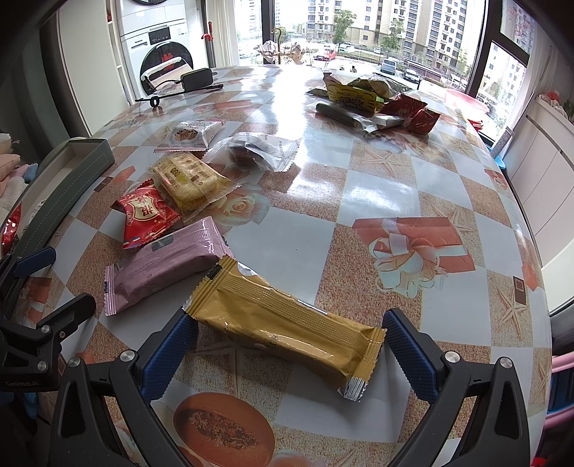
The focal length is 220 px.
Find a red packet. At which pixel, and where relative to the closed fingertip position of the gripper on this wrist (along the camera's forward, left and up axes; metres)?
(146,215), offset (0.006, 0.104, 0.058)

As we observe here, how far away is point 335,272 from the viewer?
0.128 metres

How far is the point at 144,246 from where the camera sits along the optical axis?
0.398 feet

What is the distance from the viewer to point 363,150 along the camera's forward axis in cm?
20.0

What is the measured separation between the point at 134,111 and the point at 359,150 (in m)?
0.472

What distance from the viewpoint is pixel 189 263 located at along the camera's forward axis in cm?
11.7

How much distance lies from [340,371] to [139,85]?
5.531 feet

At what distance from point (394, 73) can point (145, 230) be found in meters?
3.963

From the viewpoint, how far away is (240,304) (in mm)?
101

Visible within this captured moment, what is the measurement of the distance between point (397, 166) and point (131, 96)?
157.4 cm

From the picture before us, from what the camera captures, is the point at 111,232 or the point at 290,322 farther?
the point at 111,232

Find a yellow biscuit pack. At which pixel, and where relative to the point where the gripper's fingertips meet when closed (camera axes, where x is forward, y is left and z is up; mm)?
[190,180], offset (23, 77, 87)

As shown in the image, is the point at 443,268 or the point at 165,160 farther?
the point at 165,160

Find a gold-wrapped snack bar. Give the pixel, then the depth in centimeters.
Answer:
(287, 323), 9.6 centimeters

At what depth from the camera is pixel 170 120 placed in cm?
26.1

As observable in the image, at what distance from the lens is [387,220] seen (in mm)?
149

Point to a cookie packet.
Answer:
(192, 132)

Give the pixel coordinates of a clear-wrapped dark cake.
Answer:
(257,153)

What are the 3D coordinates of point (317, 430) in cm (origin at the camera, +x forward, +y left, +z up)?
(8.0, -1.4, -9.0)

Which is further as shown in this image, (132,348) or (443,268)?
(443,268)

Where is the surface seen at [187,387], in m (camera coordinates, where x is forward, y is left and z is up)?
(0.090, 0.053, -0.074)

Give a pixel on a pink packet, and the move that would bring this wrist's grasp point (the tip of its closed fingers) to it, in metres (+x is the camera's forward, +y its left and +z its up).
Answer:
[165,264], offset (-0.016, 0.073, 0.026)

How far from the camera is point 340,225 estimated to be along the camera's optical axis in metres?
0.147
